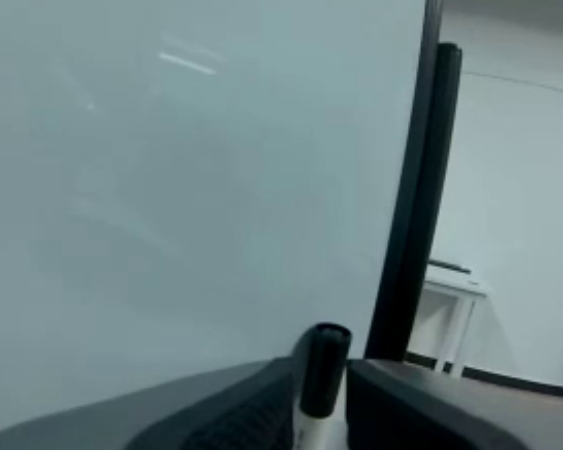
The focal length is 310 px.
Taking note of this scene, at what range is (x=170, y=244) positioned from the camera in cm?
8.0

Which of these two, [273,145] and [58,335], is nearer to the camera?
[58,335]

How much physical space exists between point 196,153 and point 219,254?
3.0cm

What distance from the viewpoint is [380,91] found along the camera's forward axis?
0.14 meters

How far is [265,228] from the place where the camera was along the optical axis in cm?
10.3

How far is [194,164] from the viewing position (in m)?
0.08

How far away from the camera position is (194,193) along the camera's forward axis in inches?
3.23

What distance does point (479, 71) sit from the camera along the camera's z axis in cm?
184.5

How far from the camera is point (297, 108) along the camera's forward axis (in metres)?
0.10

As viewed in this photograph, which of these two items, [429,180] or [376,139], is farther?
[429,180]

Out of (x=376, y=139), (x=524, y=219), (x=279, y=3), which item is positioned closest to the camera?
(x=279, y=3)

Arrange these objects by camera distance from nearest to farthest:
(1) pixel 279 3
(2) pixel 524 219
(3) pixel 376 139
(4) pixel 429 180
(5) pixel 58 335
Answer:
(5) pixel 58 335 → (1) pixel 279 3 → (3) pixel 376 139 → (4) pixel 429 180 → (2) pixel 524 219

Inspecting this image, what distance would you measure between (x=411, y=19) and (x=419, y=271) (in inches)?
6.07

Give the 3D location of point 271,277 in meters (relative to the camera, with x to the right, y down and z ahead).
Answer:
(-0.004, 0.019, 0.110)

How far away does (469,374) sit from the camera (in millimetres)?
1888

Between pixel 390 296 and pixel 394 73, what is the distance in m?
0.13

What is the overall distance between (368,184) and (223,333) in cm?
9.4

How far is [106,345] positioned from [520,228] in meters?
2.35

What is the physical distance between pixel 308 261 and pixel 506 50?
2.62 m

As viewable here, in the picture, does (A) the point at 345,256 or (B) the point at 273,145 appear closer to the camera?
(B) the point at 273,145

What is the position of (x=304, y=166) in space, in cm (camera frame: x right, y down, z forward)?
(0.8, -2.1, 11.0)

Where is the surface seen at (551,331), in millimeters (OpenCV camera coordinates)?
(1835, 777, 1634)

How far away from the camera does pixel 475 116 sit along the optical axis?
6.149 ft
